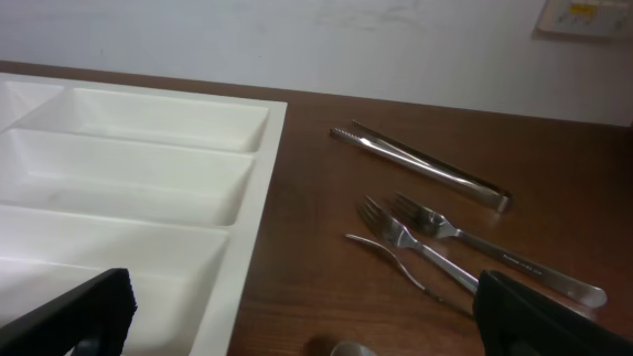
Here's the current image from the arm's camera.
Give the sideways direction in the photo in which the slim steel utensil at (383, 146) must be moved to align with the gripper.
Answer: left
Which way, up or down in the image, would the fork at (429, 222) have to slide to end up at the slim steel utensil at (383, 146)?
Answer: up
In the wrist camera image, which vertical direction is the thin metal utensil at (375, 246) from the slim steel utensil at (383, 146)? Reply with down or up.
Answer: down
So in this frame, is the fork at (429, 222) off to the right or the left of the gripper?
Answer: right
